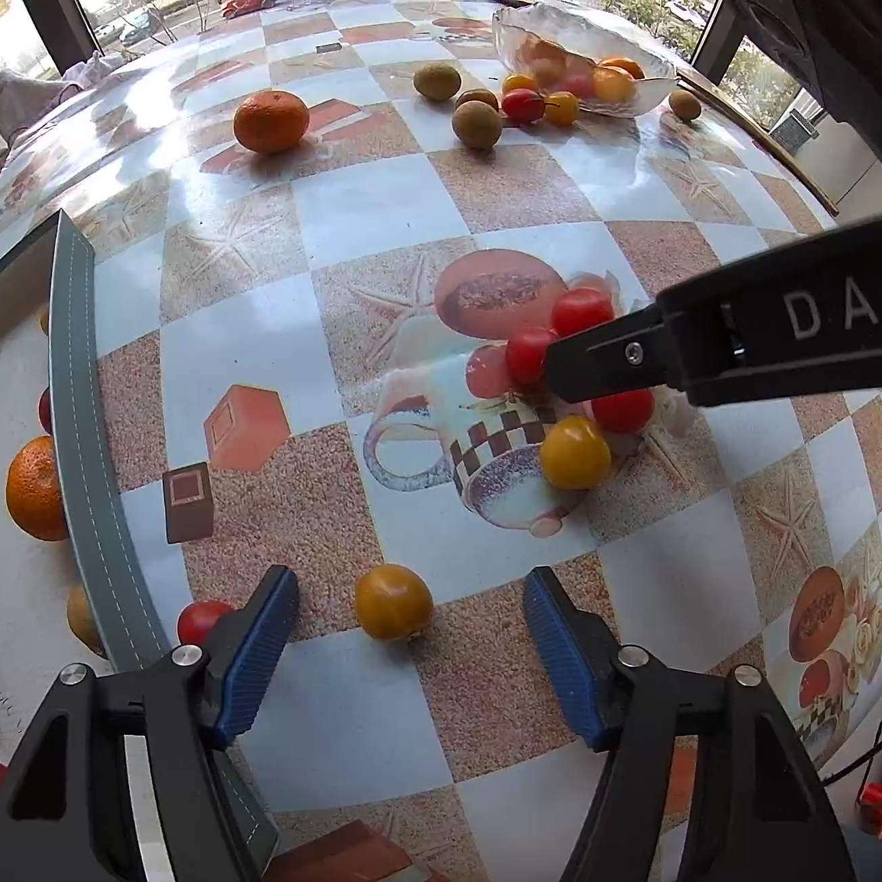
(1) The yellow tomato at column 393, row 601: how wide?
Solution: The yellow tomato at column 393, row 601: about 2.1 centimeters.
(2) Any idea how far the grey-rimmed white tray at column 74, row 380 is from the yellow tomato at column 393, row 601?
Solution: Estimated: 13.6 centimeters.
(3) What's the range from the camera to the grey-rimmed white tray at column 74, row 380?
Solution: 11.4 centimeters.
